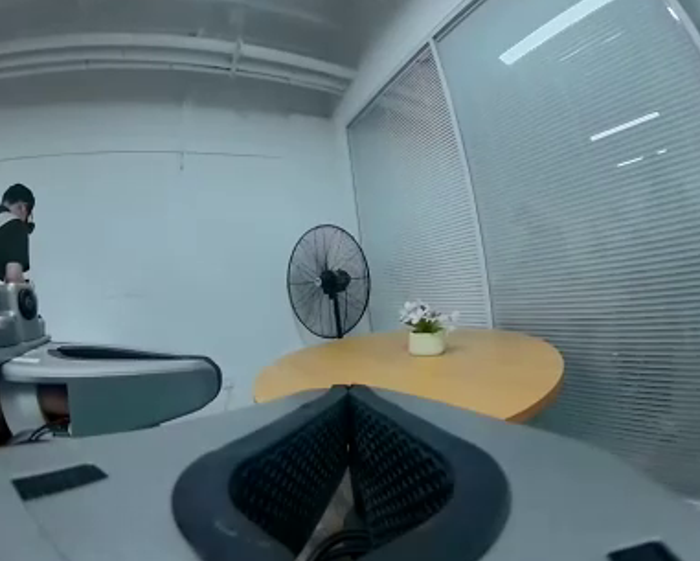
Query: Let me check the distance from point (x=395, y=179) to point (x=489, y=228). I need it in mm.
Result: It's about 773 mm.
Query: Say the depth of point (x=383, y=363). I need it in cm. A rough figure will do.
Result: Somewhere near 92 cm.
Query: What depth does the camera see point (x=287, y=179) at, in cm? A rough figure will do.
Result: Roughly 217 cm from the viewpoint.
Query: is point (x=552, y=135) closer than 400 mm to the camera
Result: No.
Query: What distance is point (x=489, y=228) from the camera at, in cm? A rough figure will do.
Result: Approximately 120 cm.
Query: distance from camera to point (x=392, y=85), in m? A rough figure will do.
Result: 1.64 m, roughly.
